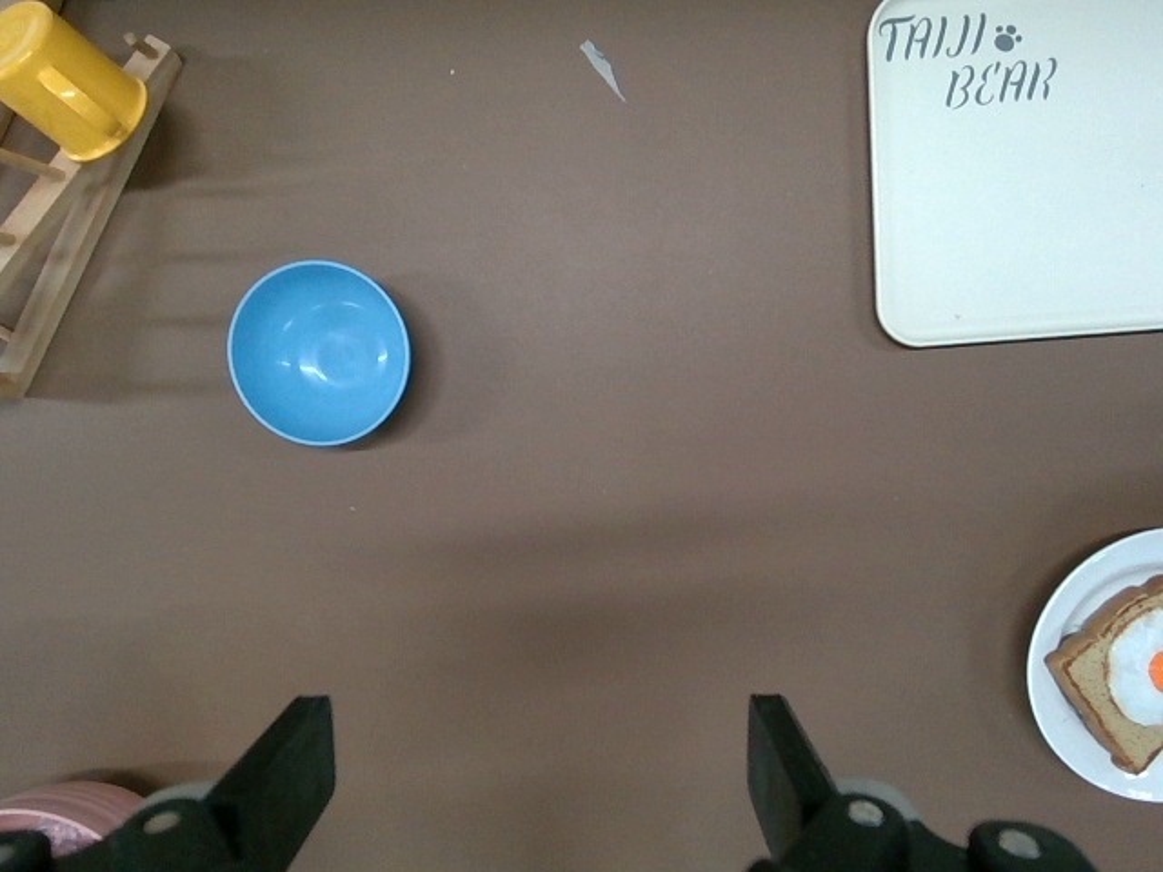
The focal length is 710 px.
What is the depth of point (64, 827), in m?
0.531
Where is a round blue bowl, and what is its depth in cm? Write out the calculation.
Location: (317, 346)
Endpoints: (231, 324), (405, 382)
Apparent span = √((405 - 231)² + (382 - 324)²) = 183 px
Actual span ≈ 12.9 cm
Depth = focal length × actual span / apparent span = 710 × 12.9 / 183 = 50.0 cm
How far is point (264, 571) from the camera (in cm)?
57.9
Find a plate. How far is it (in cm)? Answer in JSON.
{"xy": [1123, 564], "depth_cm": 54.9}
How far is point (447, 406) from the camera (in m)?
0.562
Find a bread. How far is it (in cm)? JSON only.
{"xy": [1080, 662], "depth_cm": 53.6}
